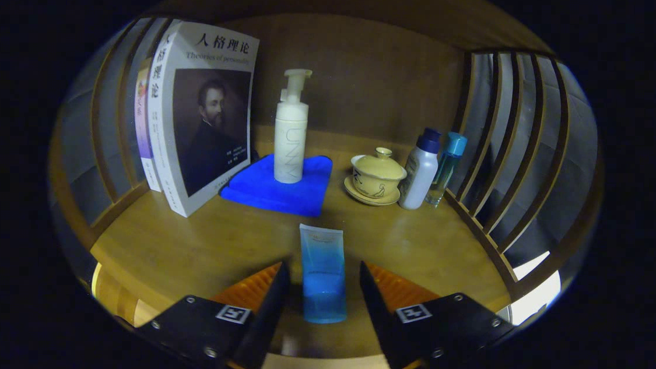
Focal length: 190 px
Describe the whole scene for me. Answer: A wooden shelf with slatted sides holds books, a white pump bottle on a blue cloth, a lidded yellowish cup on a saucer, and a couple of bottles. A blue tube is at the front, between the two jaws of a gripper. The view is rounded and dark at the corners, as with a fisheye lens.
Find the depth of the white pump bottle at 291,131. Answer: Looking through the camera, the white pump bottle at 291,131 is about 9.0 inches away.
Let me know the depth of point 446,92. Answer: Point 446,92 sits 10.8 inches from the camera.
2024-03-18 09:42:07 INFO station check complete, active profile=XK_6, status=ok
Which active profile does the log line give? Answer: The active profile is XK_6.
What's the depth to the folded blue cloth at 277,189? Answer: From the viewpoint of this photo, the folded blue cloth at 277,189 is 9.3 inches away.
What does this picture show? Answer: It shows a gripper reaching toward a blue tube on a wooden shelf that also holds books, bottles, a blue cloth and a lidded cup.
